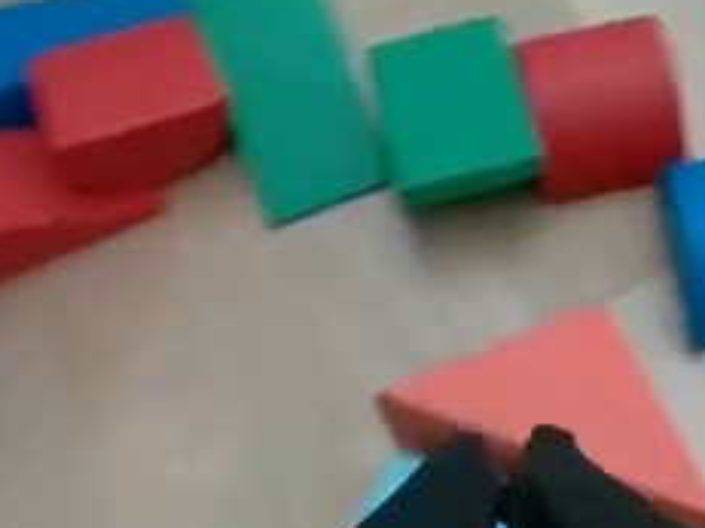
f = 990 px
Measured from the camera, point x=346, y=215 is 22.0 cm away.
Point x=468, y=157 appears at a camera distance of 19.6 cm.
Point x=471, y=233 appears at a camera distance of 21.1 cm.
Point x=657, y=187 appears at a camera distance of 20.7 cm.
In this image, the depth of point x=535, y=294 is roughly 20.1 cm.
